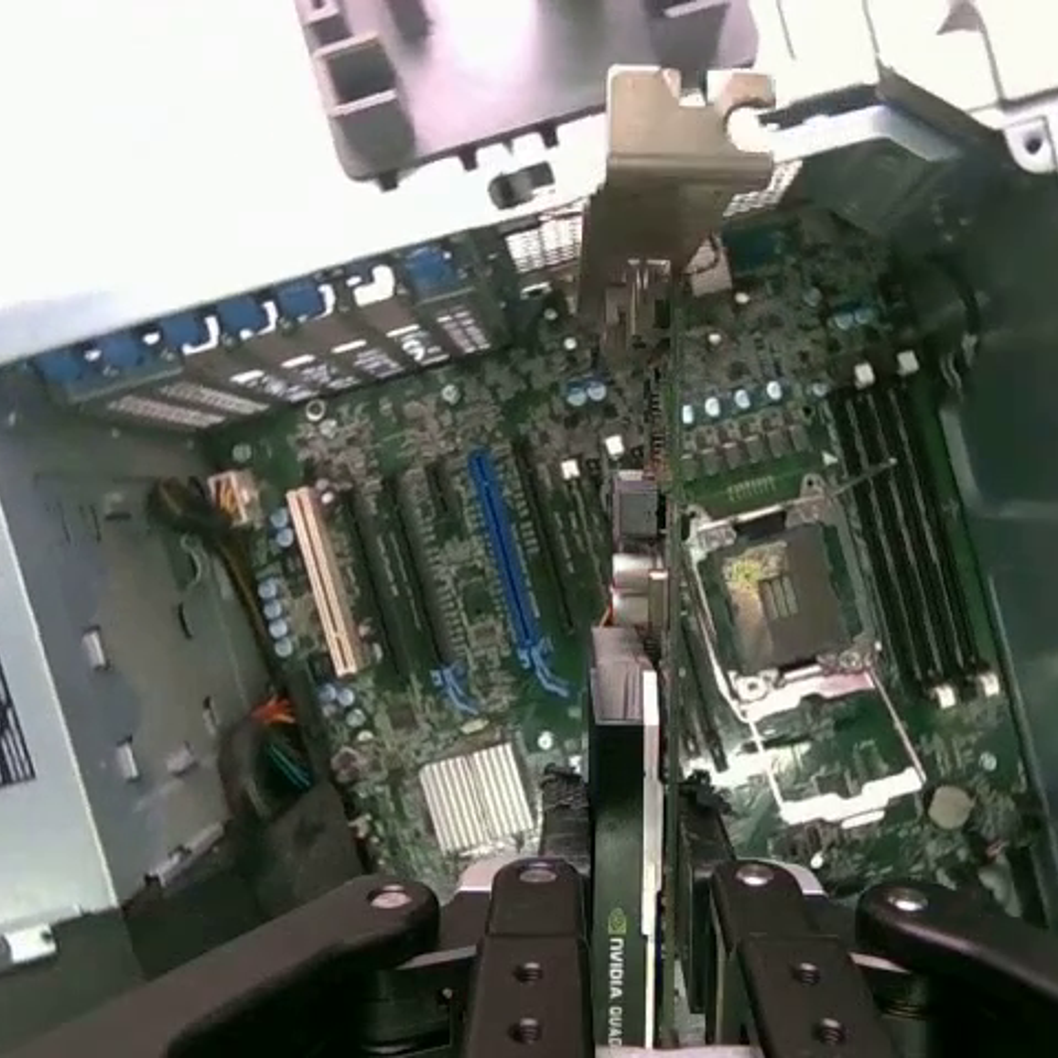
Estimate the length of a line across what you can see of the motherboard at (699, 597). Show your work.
Actual span: about 30.6 cm
Endpoints: (316, 709), (959, 522)
Span in pixels = sqrt((959 - 316)^2 + (709 - 522)^2) = 670 px
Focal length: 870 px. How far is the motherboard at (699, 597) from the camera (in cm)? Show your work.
Depth = focal length * actual span / span in pixels = 870 * 30.6 / 670 = 39.7 cm
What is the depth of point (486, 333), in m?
0.35
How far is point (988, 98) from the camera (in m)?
0.25
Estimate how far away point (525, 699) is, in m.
0.40
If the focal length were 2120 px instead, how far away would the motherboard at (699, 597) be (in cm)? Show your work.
Depth = focal length * actual span / span in pixels = 2120 * 30.6 / 670 = 96.8 cm
